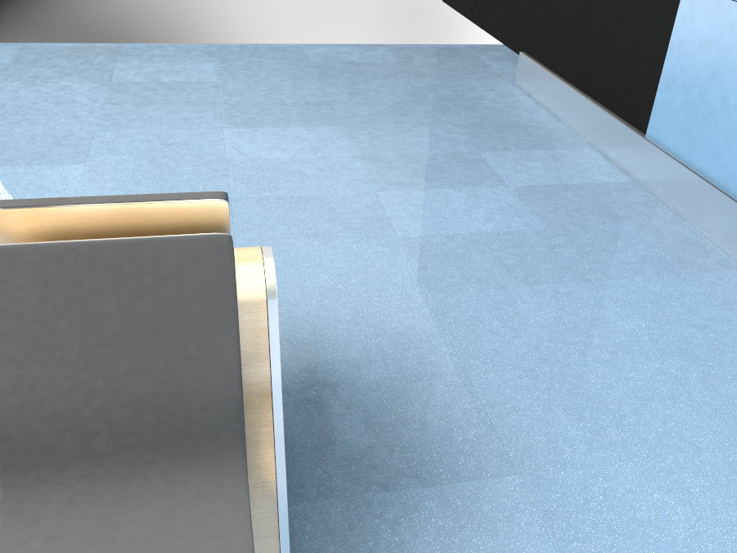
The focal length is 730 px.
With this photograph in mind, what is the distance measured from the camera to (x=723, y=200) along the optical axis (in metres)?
3.37

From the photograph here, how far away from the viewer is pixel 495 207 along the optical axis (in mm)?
3677

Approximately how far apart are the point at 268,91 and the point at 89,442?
3999 millimetres

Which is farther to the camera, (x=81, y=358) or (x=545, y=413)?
(x=545, y=413)

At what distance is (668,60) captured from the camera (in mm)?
3753

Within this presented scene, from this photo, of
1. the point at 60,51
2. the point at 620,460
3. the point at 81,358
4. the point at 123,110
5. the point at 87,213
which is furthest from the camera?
the point at 60,51

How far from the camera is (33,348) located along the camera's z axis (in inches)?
54.7

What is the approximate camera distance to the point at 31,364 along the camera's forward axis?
139 centimetres

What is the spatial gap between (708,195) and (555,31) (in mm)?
2675

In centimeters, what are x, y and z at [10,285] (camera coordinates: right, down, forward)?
(-67, 2, 136)

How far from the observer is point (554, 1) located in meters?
5.64

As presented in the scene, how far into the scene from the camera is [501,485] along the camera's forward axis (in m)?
2.09

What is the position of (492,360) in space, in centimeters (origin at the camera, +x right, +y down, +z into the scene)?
(44, 30, 259)

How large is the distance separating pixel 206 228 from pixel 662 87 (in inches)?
119

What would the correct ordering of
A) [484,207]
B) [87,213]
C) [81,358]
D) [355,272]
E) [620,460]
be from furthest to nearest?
1. [484,207]
2. [355,272]
3. [620,460]
4. [87,213]
5. [81,358]

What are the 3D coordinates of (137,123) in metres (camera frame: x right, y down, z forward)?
(-1.41, -0.94, 4.44)

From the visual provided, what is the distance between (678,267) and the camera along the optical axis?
10.6 ft

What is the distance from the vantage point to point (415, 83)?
5451 mm

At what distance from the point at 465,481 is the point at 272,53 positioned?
4694 millimetres

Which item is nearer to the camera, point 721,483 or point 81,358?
point 81,358

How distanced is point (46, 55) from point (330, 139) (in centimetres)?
270

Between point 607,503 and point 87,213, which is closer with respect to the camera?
point 87,213

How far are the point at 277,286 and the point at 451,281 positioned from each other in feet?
2.36
